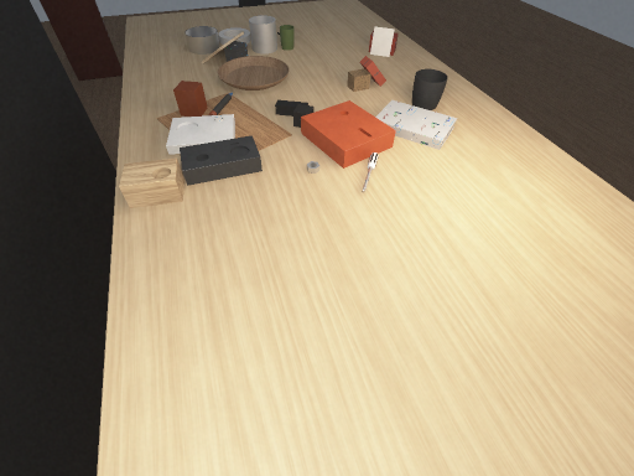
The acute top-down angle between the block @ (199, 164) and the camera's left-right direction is 19°.
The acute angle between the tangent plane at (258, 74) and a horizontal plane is 0°.
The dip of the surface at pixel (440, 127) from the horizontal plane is 1°.
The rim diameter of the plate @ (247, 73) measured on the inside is 0.209 metres.
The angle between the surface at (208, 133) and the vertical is 90°.
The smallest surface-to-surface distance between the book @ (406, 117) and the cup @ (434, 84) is 0.031 metres.
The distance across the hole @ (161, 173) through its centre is 0.036 metres.
